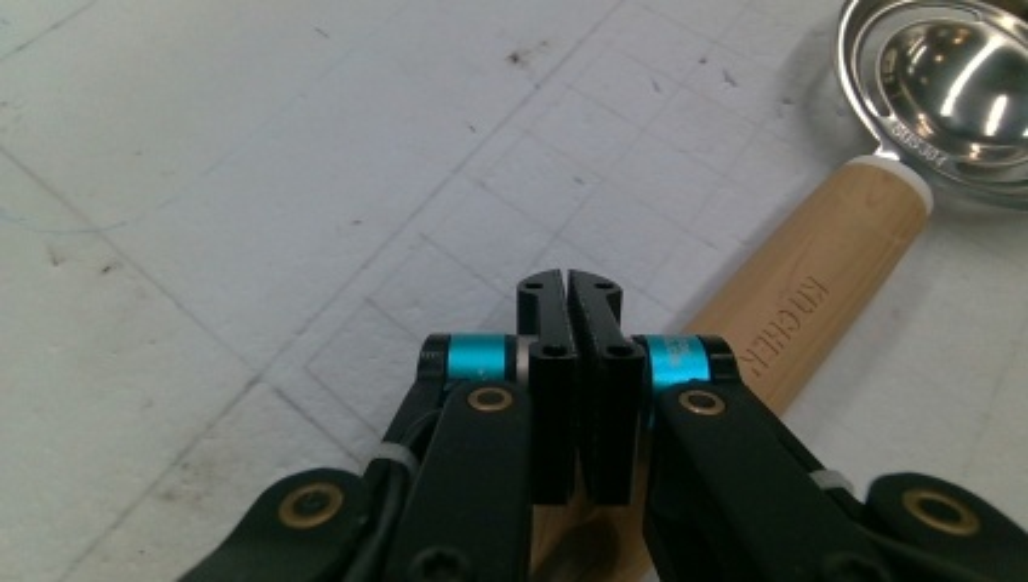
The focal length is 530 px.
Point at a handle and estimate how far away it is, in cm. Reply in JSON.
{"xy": [784, 309], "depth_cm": 9.8}
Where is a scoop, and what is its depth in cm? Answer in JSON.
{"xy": [929, 54], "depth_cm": 13.5}
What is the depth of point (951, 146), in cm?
12.5
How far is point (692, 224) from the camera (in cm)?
12.6
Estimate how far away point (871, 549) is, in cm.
4.6
